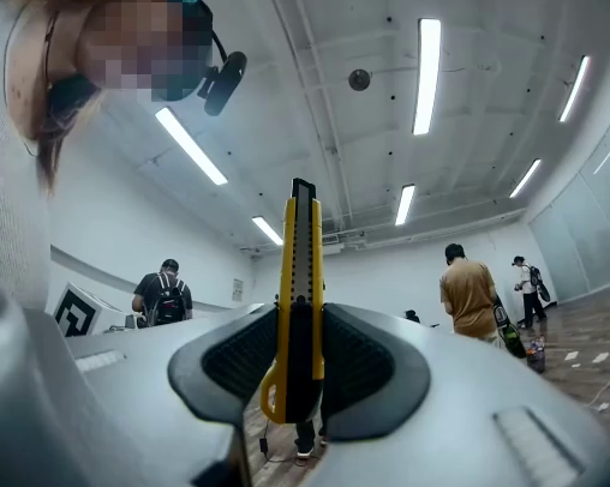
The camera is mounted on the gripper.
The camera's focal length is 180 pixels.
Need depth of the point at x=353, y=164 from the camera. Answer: 278 cm
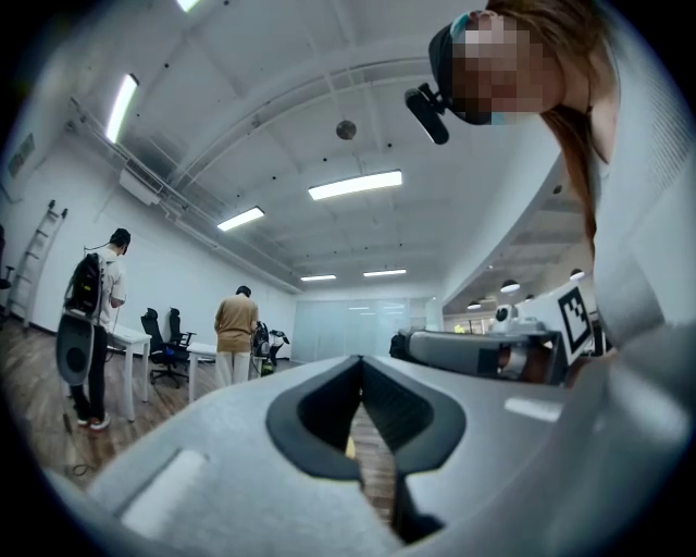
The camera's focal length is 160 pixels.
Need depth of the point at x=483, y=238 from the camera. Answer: 197 cm
